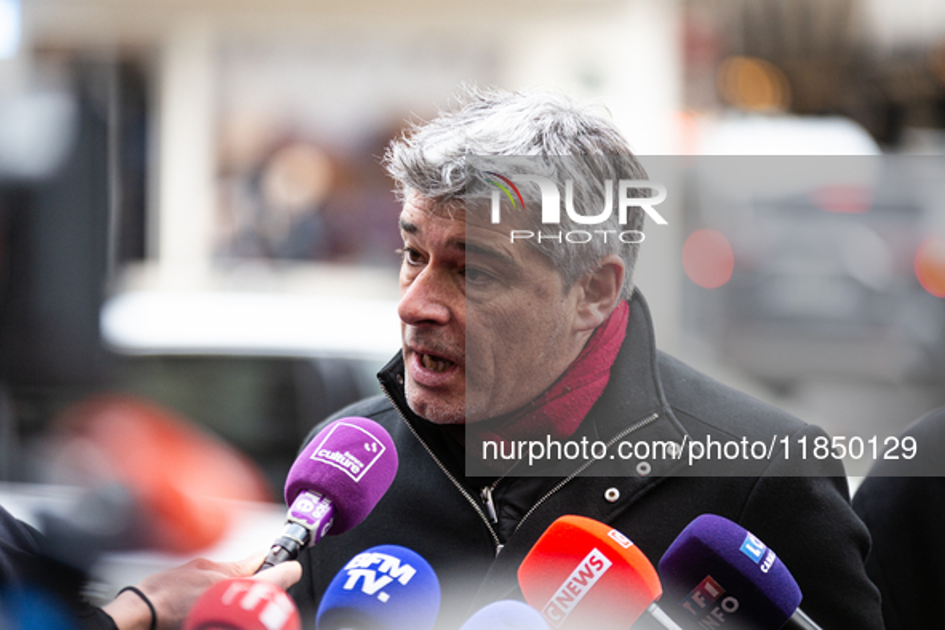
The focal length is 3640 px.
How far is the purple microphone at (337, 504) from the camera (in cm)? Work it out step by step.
Edges: (376, 421), (259, 571)
Physical size across the line of sight ≈ 12.2 cm
Size in pixels = √((376 − 259)² + (571 − 421)²) = 190 px
Distance = focal length × physical size / size in pixels = 3640 × 12.2 / 190 = 233.7 cm
